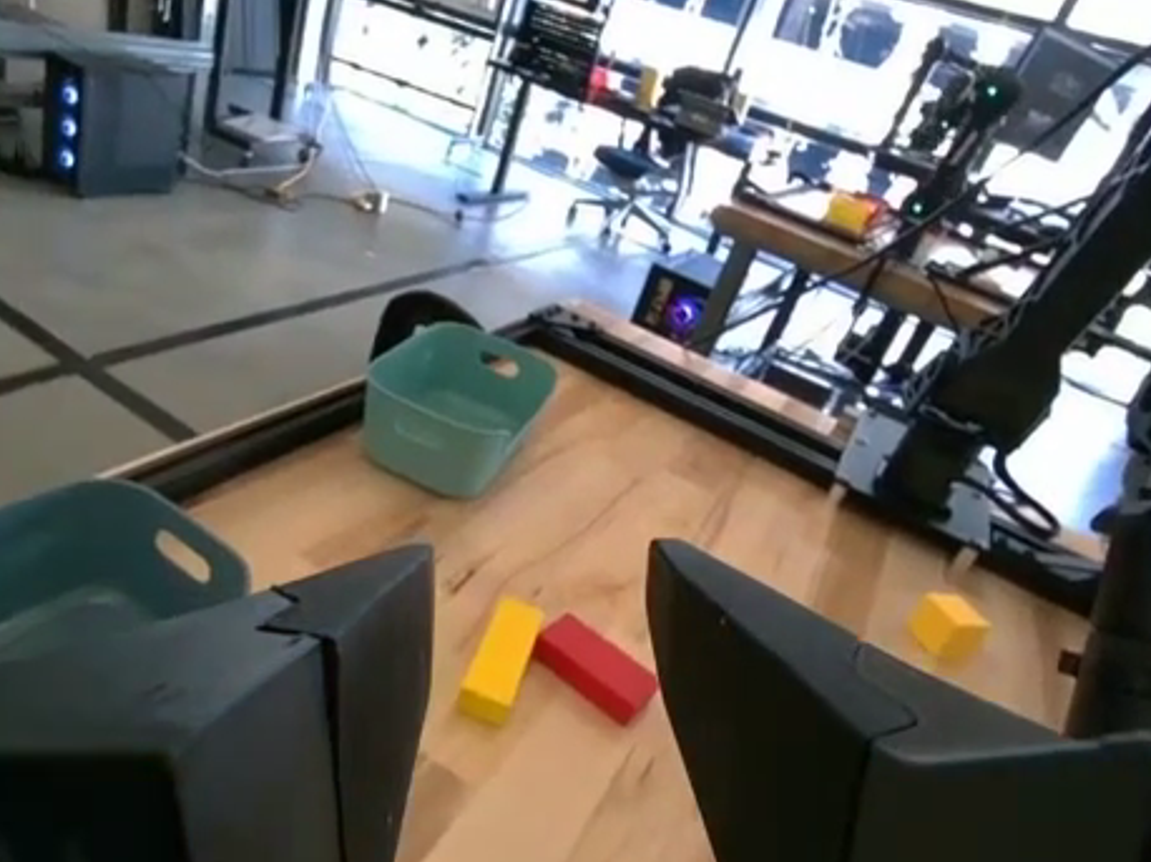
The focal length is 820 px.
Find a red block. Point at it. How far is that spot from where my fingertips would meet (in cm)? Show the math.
Where the fingertips would meet: at (538, 580), depth ~ 11.0 cm
Red block: at (574, 652), depth ~ 41.7 cm
Ahead = object depth - fingertip depth = 41.7 - 11.0 = 30.7 cm
Right of the fingertips ~ 4.7 cm
Down from the fingertips ~ 9.1 cm
Distance = sqrt(ahead**2 + right**2 + down**2) = sqrt(30.7**2 + 4.7**2 + 9.1**2) = 32.4 cm
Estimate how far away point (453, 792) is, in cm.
34.1
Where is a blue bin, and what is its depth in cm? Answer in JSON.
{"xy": [43, 576], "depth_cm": 35.5}
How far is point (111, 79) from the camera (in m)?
3.057
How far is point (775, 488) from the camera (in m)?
0.674
